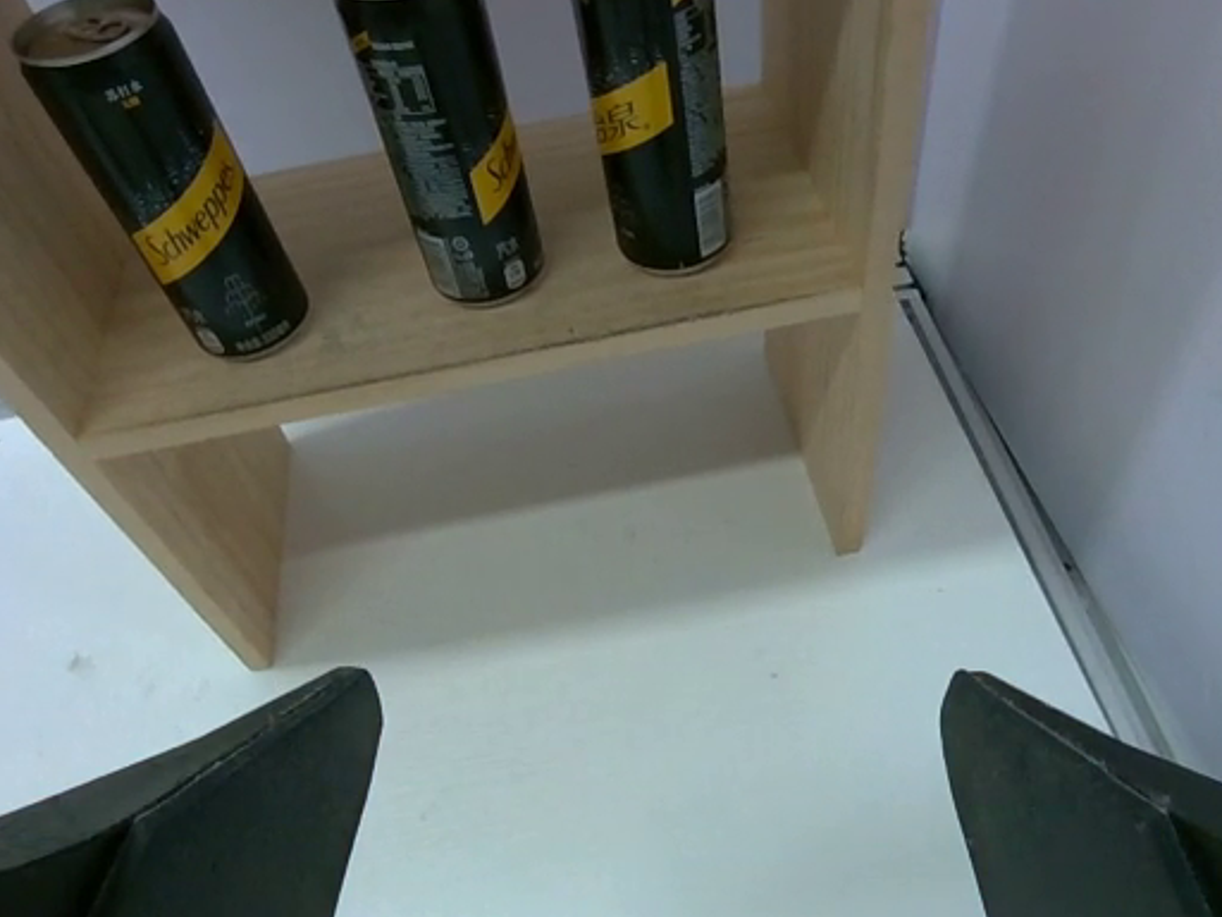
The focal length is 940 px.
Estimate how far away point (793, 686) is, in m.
0.545
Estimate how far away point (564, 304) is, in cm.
44.0
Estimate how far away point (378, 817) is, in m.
0.525
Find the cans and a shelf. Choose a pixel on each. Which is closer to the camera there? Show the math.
Cans: pixel (445, 139), depth ≈ 37.2 cm
Shelf: pixel (356, 342), depth ≈ 44.1 cm
Comparison: 37.2 < 44.1
Answer: cans
